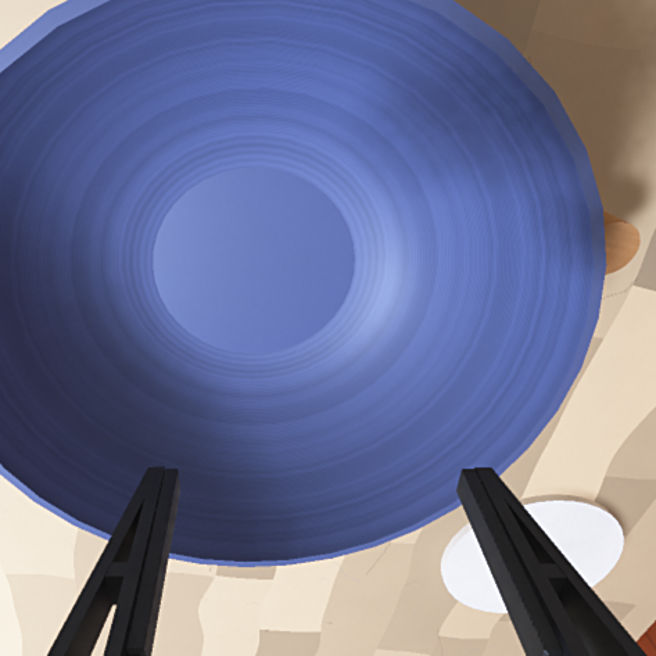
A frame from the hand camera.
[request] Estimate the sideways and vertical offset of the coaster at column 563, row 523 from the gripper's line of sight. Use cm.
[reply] 14.7 cm right / 15.1 cm down
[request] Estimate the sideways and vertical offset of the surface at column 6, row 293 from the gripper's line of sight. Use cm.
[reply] 8.8 cm left / 0.1 cm up
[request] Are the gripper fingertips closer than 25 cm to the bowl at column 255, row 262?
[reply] Yes
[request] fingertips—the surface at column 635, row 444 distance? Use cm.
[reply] ~23.0 cm
